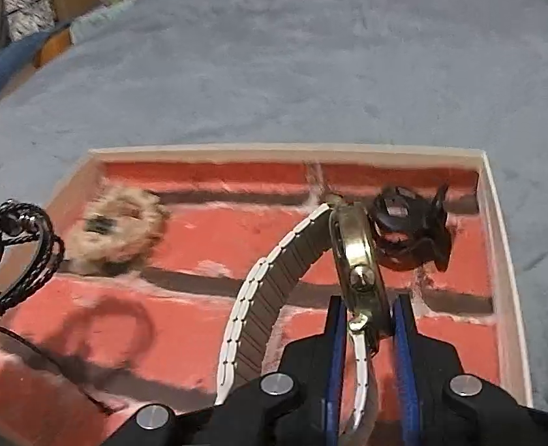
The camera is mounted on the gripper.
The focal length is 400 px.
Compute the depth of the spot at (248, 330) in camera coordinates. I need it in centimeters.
roughly 12.1 centimeters
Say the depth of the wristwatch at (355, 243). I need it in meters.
roughly 0.115 meters
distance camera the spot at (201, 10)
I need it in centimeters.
roughly 85.4 centimeters
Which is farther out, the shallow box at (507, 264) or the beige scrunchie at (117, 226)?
the beige scrunchie
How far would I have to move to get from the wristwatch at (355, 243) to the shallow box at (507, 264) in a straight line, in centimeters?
roughly 10.8 centimeters
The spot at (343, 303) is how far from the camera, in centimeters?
roughly 11.1 centimeters
